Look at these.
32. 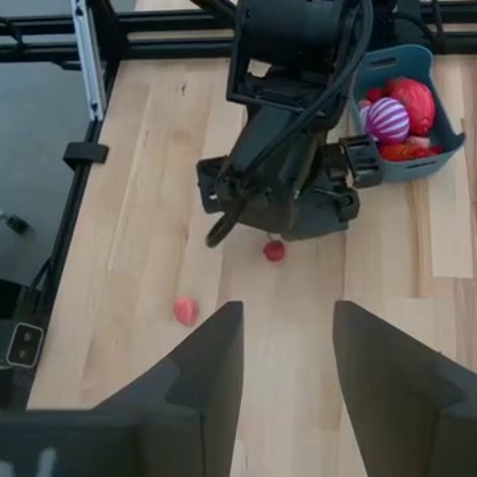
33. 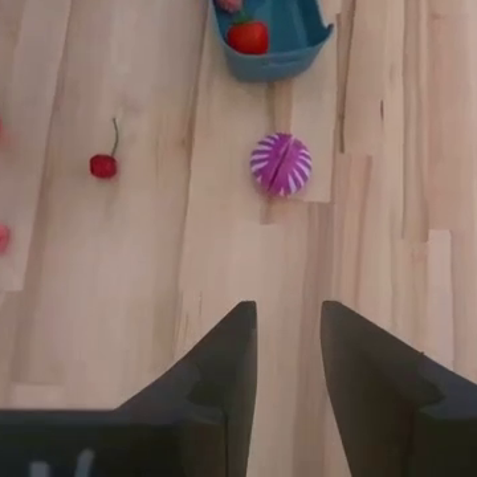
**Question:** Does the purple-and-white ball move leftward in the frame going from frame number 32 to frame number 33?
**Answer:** Yes

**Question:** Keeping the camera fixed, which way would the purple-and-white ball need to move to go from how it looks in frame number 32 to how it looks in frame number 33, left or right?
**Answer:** Left

